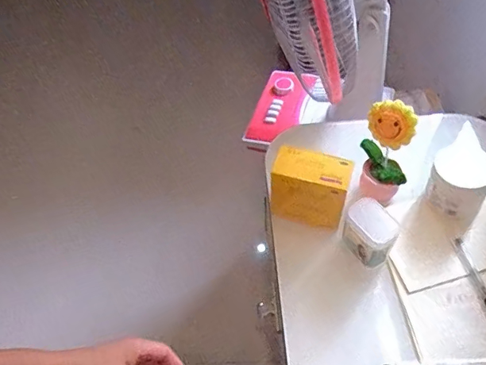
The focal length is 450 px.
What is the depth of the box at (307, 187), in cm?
62.0
